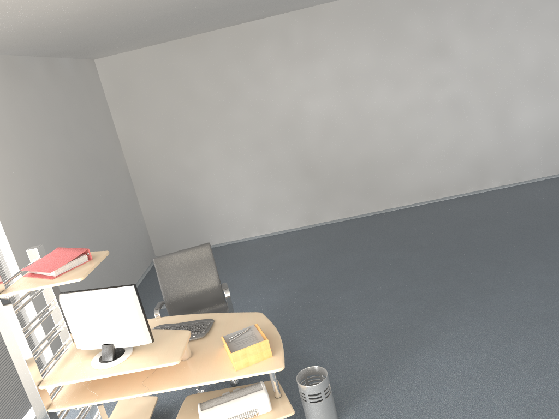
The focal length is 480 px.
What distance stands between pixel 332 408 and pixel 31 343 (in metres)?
2.72

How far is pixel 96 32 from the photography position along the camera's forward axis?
453cm

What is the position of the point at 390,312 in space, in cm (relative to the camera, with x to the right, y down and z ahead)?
(100, 94, 438)

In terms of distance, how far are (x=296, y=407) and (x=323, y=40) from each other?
189 inches

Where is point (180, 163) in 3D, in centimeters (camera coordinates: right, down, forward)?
(-143, -67, 701)

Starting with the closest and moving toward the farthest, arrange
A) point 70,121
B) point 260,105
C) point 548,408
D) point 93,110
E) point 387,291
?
1. point 548,408
2. point 387,291
3. point 70,121
4. point 93,110
5. point 260,105

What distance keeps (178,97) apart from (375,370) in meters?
4.68

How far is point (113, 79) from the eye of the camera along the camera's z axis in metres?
6.71

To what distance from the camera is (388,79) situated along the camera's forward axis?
6613mm

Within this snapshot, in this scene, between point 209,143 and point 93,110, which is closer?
point 93,110

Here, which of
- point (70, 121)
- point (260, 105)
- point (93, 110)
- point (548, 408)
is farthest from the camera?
point (260, 105)

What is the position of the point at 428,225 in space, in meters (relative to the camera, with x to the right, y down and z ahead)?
(1.92, 0.20, 6.24)

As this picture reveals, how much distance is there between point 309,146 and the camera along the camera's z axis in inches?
271

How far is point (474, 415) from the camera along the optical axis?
9.83 feet

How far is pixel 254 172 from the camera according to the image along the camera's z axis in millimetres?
7016

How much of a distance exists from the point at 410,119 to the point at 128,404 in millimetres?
5080

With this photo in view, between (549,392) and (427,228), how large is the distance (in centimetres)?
321

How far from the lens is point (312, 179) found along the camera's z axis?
23.0ft

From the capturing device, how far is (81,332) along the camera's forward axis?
287 centimetres

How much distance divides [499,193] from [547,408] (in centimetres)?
435

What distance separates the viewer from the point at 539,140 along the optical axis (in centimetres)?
678

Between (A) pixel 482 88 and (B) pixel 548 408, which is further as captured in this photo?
(A) pixel 482 88
